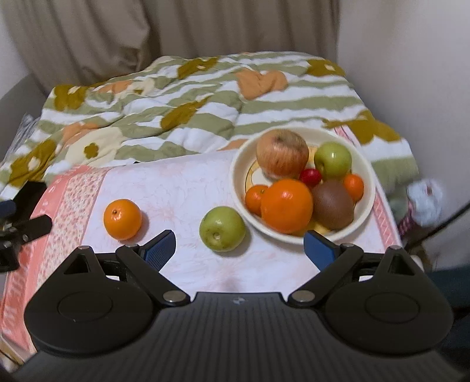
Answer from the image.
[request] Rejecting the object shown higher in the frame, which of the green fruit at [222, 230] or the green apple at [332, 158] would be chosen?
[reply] the green fruit
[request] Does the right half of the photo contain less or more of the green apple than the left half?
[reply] more
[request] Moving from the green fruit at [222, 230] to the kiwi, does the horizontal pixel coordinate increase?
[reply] yes
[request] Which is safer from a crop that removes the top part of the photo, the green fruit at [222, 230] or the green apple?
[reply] the green fruit
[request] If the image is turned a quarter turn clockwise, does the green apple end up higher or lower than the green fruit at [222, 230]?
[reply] lower
